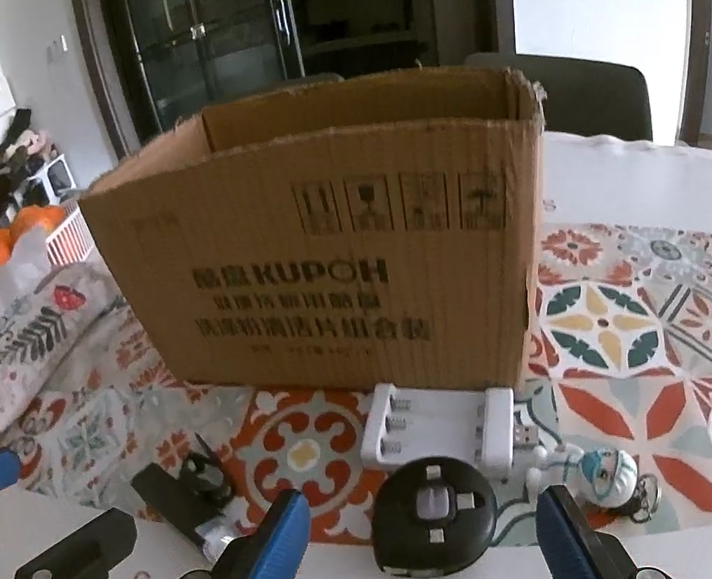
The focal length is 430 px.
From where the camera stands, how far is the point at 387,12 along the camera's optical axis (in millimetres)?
2767

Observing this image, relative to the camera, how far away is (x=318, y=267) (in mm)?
191

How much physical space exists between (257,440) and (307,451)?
34 mm

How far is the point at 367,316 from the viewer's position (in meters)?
0.203

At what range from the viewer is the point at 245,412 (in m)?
0.257

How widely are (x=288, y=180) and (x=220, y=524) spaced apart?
15.1 centimetres

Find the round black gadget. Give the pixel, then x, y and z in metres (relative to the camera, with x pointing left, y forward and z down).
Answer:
(435, 518), at (-0.030, 0.152, 0.090)

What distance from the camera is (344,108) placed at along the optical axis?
0.931 ft

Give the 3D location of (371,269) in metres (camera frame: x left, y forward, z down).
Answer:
(-0.006, 0.184, -0.008)

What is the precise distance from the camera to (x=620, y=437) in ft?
0.609

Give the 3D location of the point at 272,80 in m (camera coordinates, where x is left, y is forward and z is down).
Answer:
(0.335, 1.496, -0.805)

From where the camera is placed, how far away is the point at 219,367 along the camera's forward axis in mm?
263

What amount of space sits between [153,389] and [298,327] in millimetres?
154

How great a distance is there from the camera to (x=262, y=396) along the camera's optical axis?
10.40 inches

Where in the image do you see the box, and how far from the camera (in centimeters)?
[344,278], 19.2 centimeters

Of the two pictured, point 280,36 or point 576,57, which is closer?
point 576,57

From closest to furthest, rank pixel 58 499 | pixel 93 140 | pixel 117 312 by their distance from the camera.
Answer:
pixel 58 499
pixel 117 312
pixel 93 140

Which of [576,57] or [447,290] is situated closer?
[447,290]

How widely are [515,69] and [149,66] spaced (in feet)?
4.843
